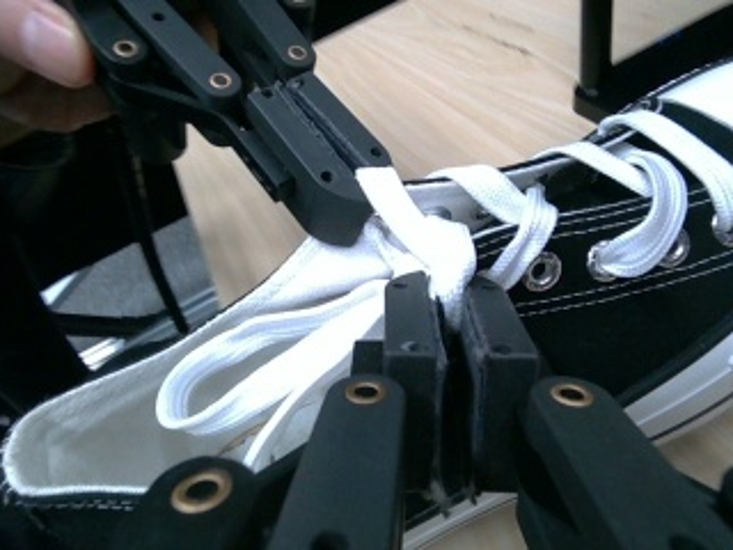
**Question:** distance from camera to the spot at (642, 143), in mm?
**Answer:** 126 millimetres

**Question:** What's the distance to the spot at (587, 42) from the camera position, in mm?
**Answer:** 262 millimetres

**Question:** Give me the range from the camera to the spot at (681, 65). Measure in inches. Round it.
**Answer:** 11 inches

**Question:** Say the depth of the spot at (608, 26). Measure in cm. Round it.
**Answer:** 25 centimetres

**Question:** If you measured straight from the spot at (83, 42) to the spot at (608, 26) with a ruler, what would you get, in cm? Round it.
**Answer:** 24 centimetres

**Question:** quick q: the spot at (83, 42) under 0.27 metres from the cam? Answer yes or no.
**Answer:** yes

